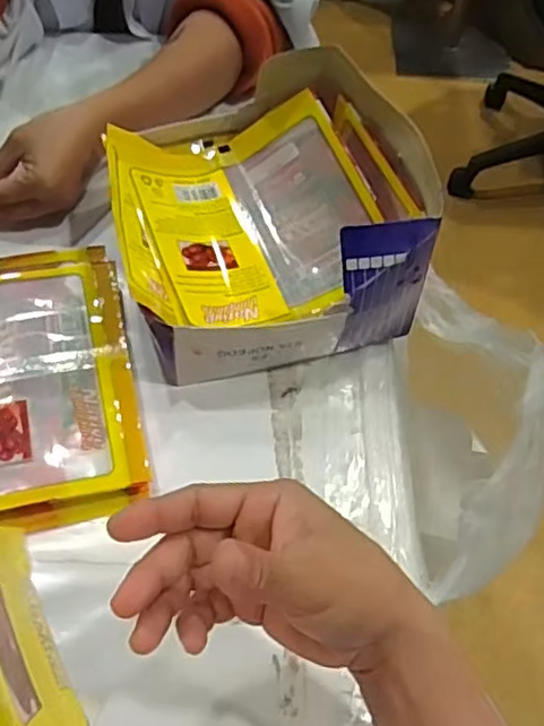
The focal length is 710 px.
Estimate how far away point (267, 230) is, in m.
0.457
